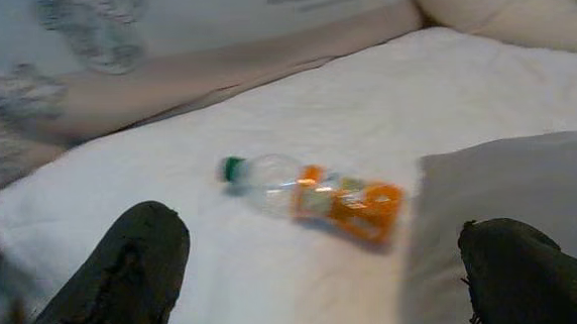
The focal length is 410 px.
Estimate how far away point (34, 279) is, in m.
0.40
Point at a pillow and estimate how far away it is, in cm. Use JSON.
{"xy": [553, 183], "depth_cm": 24.0}
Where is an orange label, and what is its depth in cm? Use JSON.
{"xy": [362, 208], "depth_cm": 35.8}
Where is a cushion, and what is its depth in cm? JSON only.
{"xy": [96, 46], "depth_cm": 51.6}
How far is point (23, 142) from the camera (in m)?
0.48
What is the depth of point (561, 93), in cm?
69.4
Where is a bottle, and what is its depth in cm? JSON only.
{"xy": [284, 188], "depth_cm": 42.1}
